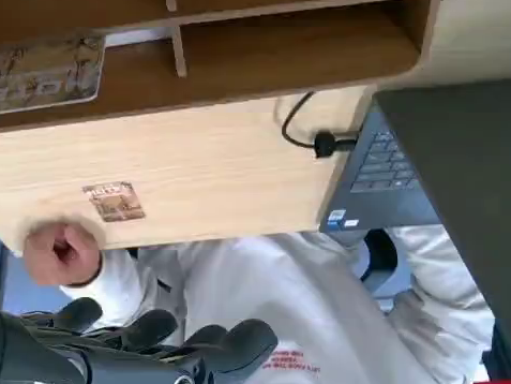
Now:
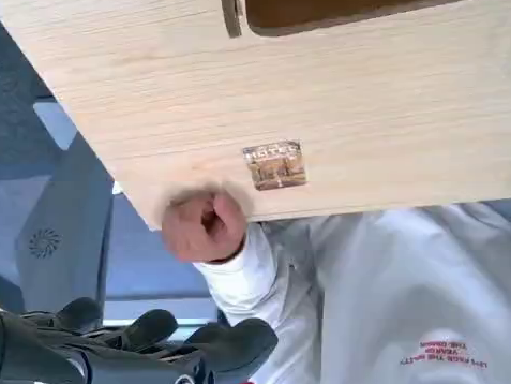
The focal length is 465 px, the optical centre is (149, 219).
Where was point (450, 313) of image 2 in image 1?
[292, 326]
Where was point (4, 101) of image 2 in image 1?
out of view
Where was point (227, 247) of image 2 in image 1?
[83, 272]
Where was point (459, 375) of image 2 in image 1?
[297, 380]
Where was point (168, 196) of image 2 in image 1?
[27, 227]
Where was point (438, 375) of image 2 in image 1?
[281, 381]
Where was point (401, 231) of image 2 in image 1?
[253, 255]
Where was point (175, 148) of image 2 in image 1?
[23, 185]
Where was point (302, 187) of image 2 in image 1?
[143, 219]
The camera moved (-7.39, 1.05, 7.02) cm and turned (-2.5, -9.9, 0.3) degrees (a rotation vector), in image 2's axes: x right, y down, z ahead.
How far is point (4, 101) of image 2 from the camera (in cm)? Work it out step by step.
Match in image 1: out of view, so can't triangulate
Depth by eye: about 149.9 cm
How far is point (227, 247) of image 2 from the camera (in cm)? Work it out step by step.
Match in image 1: (83, 272)
Lens distortion: small
Corrected for the turn = (83, 272) rotated by (2.5, 9.9, -0.3) degrees = (164, 251)
Parallax in x = 164 - 227 = -63 px
Pixels from centre = 164 - 149 = 15 px
Depth = (focal length * move right - pixels from centre * move ahead) / parallax = (465 * (-7.39) - 15 * 7.02) / (-63) = (-3436.35 - 105.3) / (-63) = -3541.65 / (-63) = 56.2 cm
